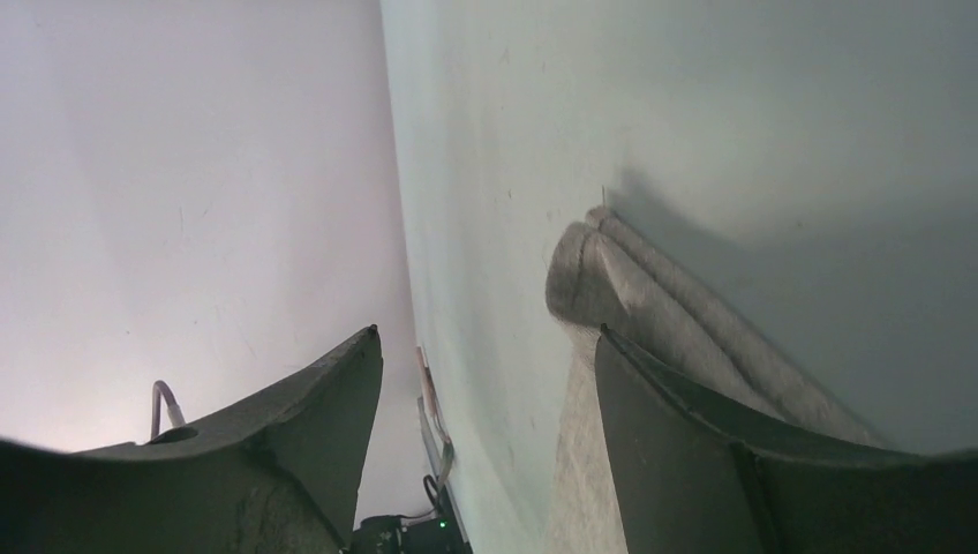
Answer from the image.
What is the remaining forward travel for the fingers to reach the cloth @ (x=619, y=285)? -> 1.0 cm.
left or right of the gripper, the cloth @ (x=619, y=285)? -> My answer: right.
